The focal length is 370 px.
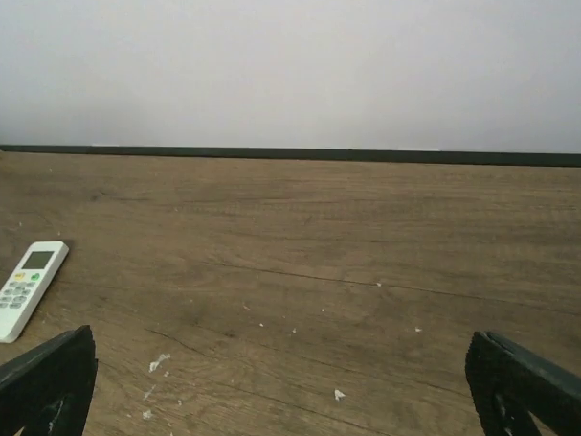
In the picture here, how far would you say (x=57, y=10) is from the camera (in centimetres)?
46.2

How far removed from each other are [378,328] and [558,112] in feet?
0.957

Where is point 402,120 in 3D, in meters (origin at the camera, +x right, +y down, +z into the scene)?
(0.134, -0.117, 0.448)

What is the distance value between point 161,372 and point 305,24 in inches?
14.86

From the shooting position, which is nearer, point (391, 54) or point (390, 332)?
point (390, 332)

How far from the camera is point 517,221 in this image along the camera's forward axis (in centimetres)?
36.4

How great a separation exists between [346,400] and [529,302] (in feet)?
0.569

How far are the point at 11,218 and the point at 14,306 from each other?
21.0cm

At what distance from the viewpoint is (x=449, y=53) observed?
37.3cm

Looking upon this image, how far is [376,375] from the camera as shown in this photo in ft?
0.999

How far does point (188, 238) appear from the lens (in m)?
0.452

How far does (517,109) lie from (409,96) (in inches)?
4.41

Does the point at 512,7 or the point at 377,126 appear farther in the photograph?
the point at 377,126

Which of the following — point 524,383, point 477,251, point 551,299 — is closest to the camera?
point 524,383

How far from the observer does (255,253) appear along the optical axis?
413 millimetres

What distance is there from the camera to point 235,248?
1.389ft

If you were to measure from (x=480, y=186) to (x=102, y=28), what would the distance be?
1.612ft

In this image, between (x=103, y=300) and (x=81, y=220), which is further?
(x=81, y=220)

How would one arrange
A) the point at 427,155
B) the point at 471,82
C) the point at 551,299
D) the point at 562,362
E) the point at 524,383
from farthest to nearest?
the point at 427,155, the point at 471,82, the point at 551,299, the point at 562,362, the point at 524,383

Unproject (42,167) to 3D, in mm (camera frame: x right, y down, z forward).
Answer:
(-434, -89, 640)

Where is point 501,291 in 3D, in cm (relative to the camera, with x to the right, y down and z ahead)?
(18.3, 6.4, 32.5)

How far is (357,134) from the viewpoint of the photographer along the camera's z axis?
0.484 metres

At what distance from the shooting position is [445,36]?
14.26 inches
